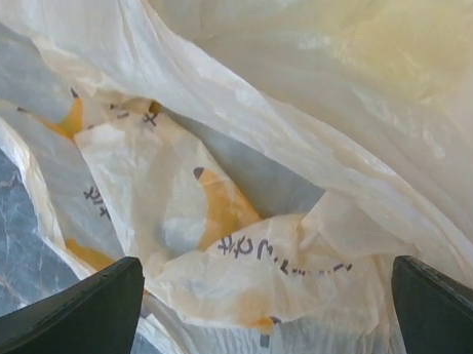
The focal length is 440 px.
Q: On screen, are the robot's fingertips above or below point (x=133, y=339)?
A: Above
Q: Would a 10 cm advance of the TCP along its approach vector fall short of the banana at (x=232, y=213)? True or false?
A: False
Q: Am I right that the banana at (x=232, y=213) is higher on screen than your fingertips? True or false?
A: True
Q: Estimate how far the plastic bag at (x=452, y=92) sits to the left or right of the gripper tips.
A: Right by 8.3 cm
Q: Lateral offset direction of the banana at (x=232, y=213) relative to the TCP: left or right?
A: Left
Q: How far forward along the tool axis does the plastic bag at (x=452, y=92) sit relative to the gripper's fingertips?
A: 8.7 cm
